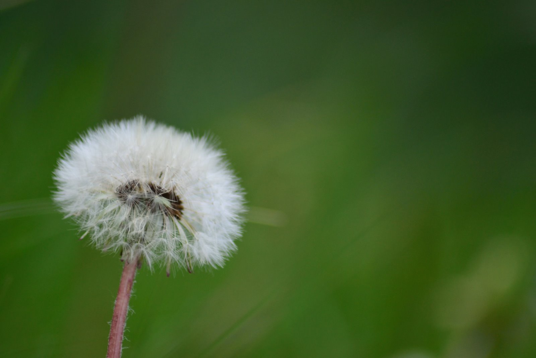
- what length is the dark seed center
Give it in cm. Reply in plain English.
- The true length of the dark seed center, not its pixel size, is 1.5 cm.
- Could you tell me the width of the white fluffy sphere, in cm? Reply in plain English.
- The white fluffy sphere is roughly 4.1 cm across.
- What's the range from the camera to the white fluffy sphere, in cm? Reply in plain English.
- Seen from the camera, the white fluffy sphere lies at a depth of 12.8 cm.
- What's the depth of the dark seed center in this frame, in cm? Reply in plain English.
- The estimated depth of the dark seed center from the camera is 12.9 cm.
